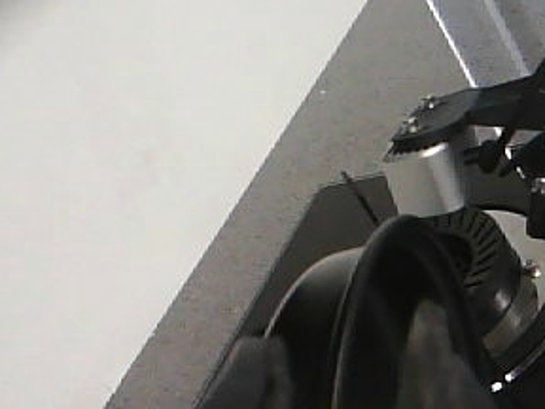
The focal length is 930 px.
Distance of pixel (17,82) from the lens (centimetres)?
67 cm.
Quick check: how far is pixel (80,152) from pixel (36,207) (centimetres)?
Best guess: 6 cm.
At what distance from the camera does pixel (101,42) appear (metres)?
Roughly 0.73 m from the viewpoint.
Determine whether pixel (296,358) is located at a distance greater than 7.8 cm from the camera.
Yes.
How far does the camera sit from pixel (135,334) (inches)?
Its depth is about 29 in.
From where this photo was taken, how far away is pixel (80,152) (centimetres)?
Pixel (80,152) sits about 71 cm away.
